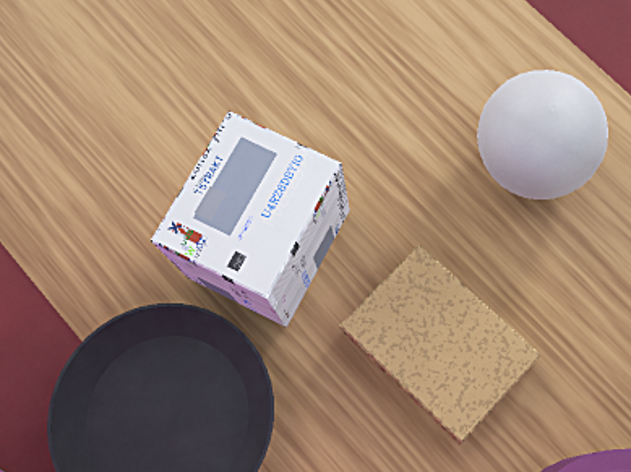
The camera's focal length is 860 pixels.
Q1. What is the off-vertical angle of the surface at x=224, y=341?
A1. 48 degrees

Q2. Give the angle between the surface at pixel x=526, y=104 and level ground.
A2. 23 degrees

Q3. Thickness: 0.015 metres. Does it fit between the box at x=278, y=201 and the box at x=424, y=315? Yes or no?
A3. Yes

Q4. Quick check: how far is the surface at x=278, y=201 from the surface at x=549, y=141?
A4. 0.112 metres

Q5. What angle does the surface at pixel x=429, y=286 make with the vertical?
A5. 90 degrees

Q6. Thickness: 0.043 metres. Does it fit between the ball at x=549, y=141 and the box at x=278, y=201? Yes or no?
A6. Yes

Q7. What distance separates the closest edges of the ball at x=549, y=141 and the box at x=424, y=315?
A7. 0.044 metres

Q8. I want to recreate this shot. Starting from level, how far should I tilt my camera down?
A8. 73 degrees

